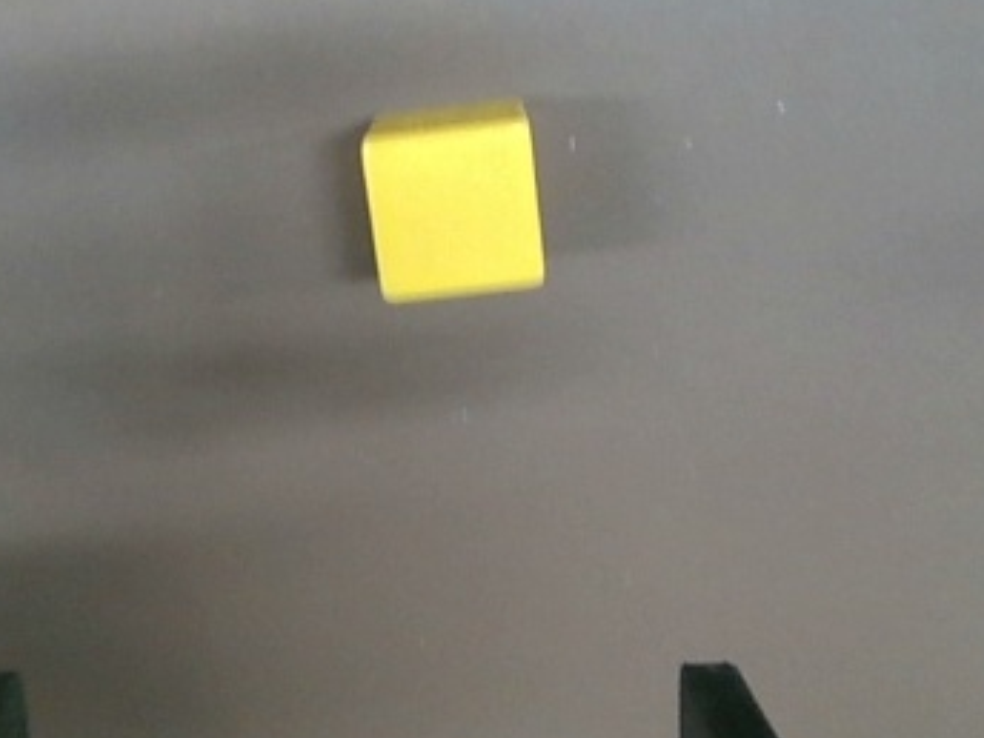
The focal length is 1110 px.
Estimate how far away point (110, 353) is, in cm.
39.9
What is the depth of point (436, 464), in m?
0.406
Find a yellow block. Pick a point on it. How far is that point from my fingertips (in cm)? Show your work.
Where the fingertips would meet: at (354, 687), depth ≈ 16.4 cm
Yellow block: at (450, 173), depth ≈ 33.0 cm
Ahead = object depth − fingertip depth = 33.0 − 16.4 = 16.6 cm
Right of the fingertips ≈ 1.8 cm
Down from the fingertips ≈ -9.3 cm
Distance = √(ahead² + right² + down²) = √(16.6² + 1.8² + (-9.3)²) = 19.1 cm
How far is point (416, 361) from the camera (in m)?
0.395
